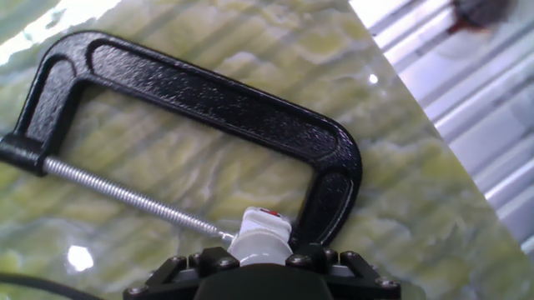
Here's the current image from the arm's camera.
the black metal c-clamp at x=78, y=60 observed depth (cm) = 32.3
